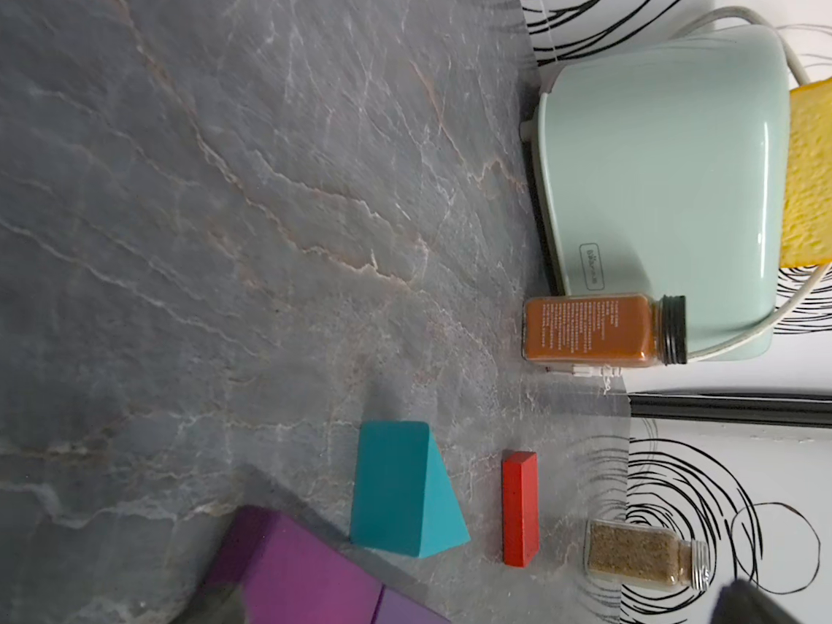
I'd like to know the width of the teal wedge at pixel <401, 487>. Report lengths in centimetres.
3.6 centimetres
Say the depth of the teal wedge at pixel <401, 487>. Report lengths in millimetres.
170 millimetres
